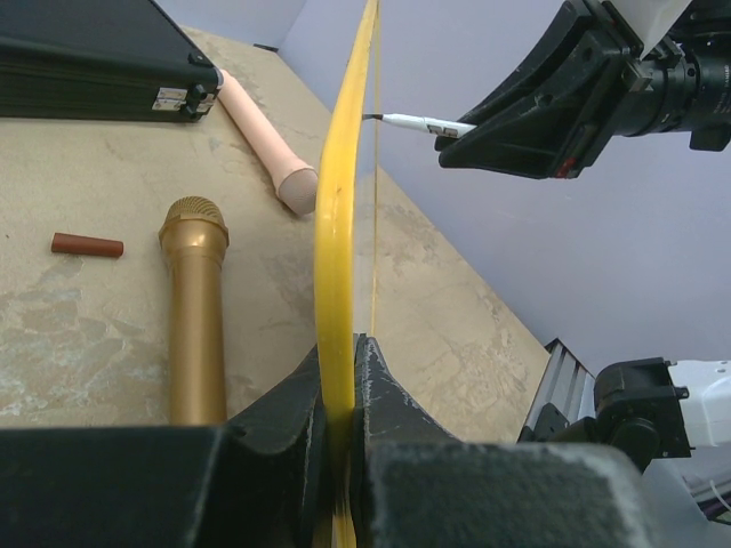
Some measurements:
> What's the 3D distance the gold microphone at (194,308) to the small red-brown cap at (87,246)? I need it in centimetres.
8.5
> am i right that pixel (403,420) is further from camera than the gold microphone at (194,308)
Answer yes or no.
No.
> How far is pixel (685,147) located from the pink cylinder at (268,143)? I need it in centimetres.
53.8
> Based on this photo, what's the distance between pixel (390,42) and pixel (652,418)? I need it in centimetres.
66.8
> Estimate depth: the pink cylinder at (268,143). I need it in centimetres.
49.5
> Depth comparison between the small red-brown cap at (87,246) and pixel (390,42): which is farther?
pixel (390,42)
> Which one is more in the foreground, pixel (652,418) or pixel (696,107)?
pixel (696,107)
